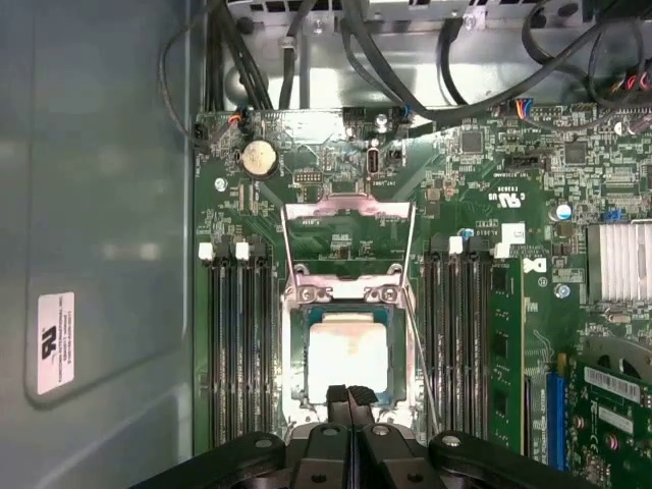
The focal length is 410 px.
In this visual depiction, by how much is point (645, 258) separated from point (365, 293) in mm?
152

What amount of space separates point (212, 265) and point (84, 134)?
0.104m

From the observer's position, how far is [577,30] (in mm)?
246

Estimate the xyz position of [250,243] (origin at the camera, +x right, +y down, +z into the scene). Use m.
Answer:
(-0.040, -0.003, 0.221)

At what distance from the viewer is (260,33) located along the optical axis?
25.7cm

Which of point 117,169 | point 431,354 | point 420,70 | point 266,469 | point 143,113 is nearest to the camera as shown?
point 266,469

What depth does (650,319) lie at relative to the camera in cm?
22.3

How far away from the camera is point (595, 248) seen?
0.220 metres

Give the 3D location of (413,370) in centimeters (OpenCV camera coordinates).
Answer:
(5.1, 6.8, 22.8)

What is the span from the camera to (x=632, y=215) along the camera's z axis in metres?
0.226

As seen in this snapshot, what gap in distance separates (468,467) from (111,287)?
0.139 metres

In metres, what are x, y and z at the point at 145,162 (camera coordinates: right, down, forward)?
(-0.083, -0.040, 0.187)

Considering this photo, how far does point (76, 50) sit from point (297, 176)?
0.125m

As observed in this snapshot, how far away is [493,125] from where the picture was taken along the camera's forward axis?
232 millimetres

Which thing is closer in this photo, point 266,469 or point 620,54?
point 266,469

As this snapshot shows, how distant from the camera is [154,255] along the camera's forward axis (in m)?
0.196

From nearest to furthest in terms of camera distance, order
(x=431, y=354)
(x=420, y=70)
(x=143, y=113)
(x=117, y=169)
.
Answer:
(x=117, y=169)
(x=143, y=113)
(x=431, y=354)
(x=420, y=70)

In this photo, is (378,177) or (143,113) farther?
(378,177)

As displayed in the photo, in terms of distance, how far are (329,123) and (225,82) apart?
0.077 meters

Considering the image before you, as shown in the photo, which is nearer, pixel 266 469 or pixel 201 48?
pixel 266 469

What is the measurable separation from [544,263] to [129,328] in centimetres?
21.7

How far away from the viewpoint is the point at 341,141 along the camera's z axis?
0.236 meters

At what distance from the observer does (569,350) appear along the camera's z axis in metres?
0.225
